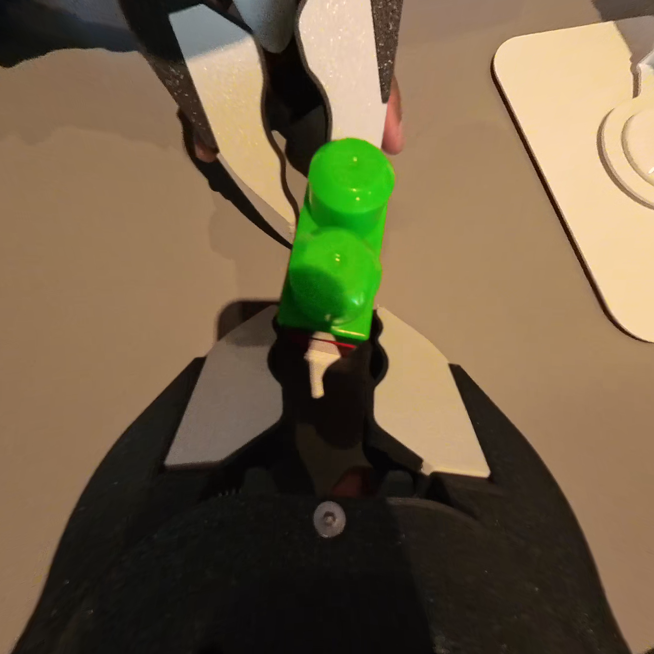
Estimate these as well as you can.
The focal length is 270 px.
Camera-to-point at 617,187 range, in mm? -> It's about 177 mm away.
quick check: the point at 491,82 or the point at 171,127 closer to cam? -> The point at 171,127 sits closer.
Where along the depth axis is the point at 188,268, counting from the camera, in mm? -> The point at 188,268 sits about 150 mm away.
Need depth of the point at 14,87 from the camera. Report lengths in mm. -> About 163 mm.
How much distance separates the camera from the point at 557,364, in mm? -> Around 156 mm.
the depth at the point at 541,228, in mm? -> It's about 172 mm away.
